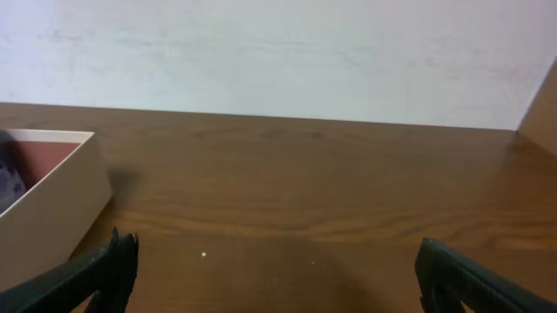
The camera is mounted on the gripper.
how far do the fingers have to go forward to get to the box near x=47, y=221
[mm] I'd say 128 mm.
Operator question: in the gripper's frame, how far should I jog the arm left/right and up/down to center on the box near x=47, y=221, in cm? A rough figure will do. It's 20 cm left and 9 cm down in the gripper's frame.
